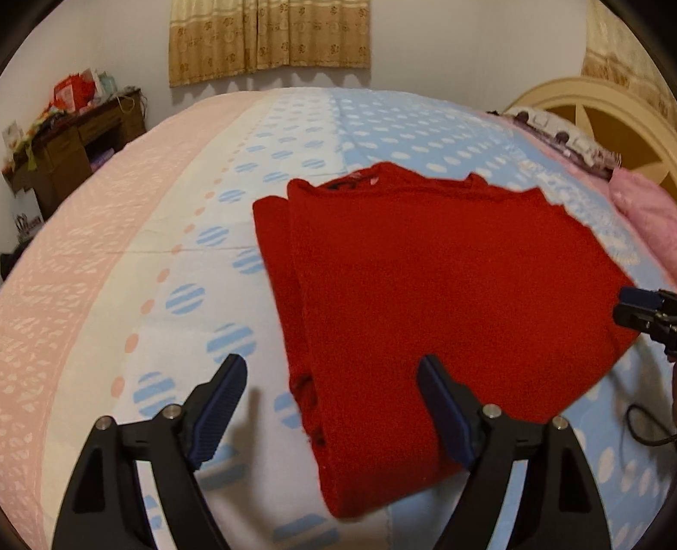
<question>quick q: the point at 211,141 under 60 cm from the cam?</question>
<answer>Yes</answer>
<question>The point at 220,237 is how far from the camera (centimeters)?</question>
<answer>21.4 cm</answer>
<question>What depth does the camera see the point at 172,222 at (centimeters)?</question>
<answer>22.8 cm</answer>
<question>Depth comparison between the point at 121,267 and the point at 146,219: which is farther?</question>
<answer>The point at 146,219</answer>
<question>Is the point at 365,431 or is the point at 433,290 the farther one from the camera?</question>
<answer>The point at 433,290</answer>
<question>Estimate the real-world distance between the point at 172,222 and the point at 433,290. I need it in centimeters.</question>
<answer>24.7 cm</answer>
<question>what is distance between the point at 211,141 and the point at 146,219
I need it in centimeters.</question>
<answer>24.5 cm</answer>
